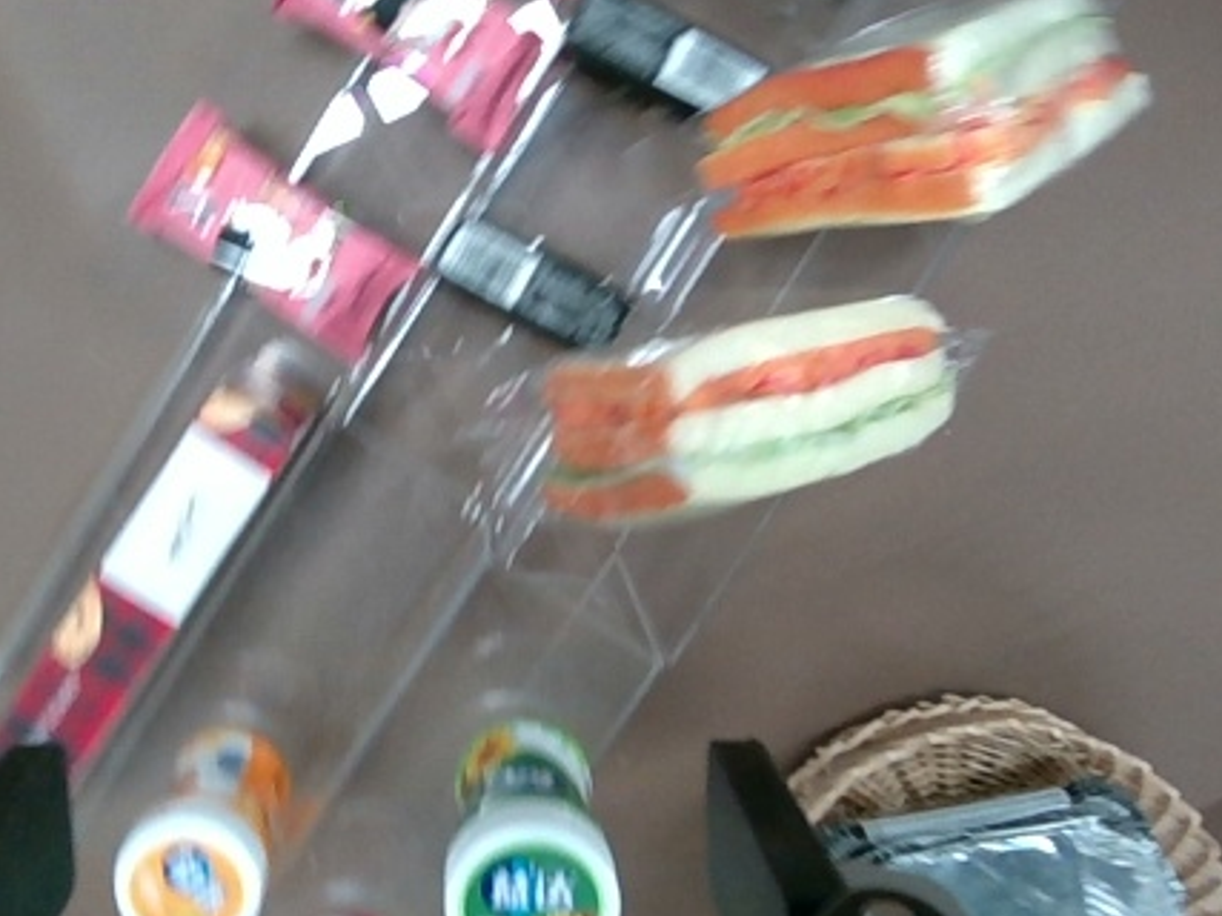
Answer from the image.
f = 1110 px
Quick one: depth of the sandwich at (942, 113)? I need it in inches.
I'd estimate 11.4 in.
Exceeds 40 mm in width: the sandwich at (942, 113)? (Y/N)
Y
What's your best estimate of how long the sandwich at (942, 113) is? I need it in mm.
132 mm end to end.
